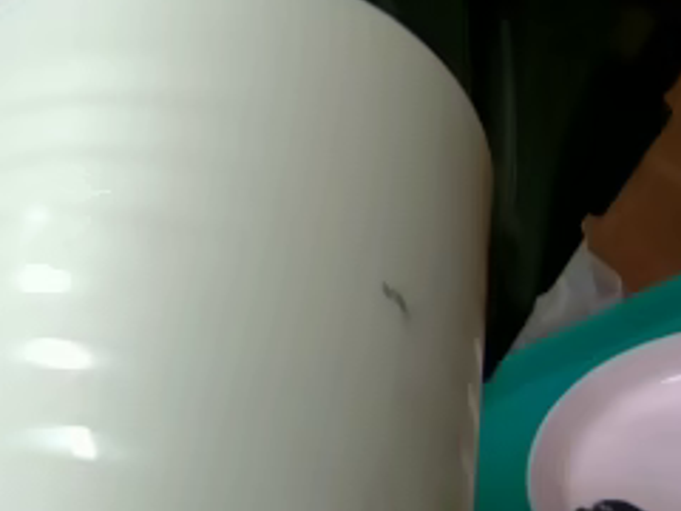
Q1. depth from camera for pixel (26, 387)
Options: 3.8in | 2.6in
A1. 2.6in

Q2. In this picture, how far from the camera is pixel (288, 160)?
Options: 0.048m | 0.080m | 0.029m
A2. 0.080m

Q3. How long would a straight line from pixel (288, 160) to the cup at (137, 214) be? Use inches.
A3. 0.6in

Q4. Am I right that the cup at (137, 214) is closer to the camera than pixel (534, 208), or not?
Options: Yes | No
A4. Yes

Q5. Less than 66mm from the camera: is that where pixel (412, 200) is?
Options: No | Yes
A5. No

